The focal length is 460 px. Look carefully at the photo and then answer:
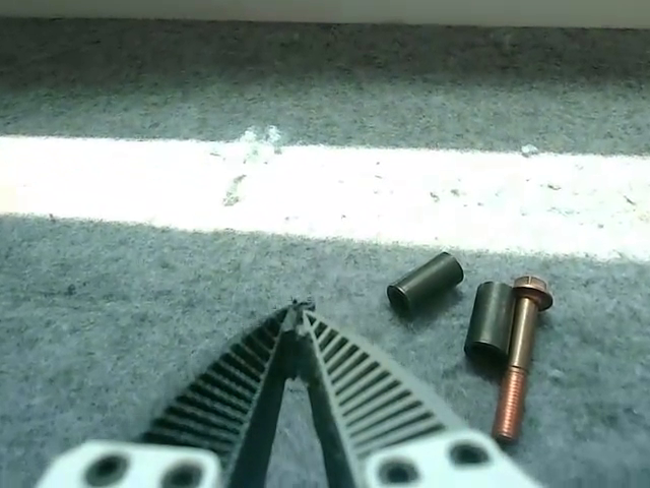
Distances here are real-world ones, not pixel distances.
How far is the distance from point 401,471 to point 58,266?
0.227 metres

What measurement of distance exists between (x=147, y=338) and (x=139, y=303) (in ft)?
0.068

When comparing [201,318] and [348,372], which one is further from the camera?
[201,318]

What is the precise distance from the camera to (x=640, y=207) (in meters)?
0.263

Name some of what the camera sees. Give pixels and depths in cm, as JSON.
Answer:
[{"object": "bolt", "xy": [520, 351], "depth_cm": 19.7}, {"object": "loose sleeve", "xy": [426, 284], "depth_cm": 21.3}]

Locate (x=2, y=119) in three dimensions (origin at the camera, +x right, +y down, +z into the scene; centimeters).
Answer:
(-22.8, -8.8, 32.4)

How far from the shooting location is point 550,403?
0.631 feet

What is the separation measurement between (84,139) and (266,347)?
0.264 metres

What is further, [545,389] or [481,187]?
[481,187]

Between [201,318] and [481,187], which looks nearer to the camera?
[201,318]

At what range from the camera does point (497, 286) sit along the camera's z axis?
0.212 metres

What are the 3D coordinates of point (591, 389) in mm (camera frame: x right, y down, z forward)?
(114, 62, 196)

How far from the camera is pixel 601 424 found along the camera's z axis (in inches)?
7.34

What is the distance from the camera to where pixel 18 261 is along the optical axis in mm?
243

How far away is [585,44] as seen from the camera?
1.258 ft

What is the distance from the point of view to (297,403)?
19.3 centimetres

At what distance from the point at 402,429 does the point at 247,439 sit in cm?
2.8

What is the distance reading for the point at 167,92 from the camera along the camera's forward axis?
0.343 meters
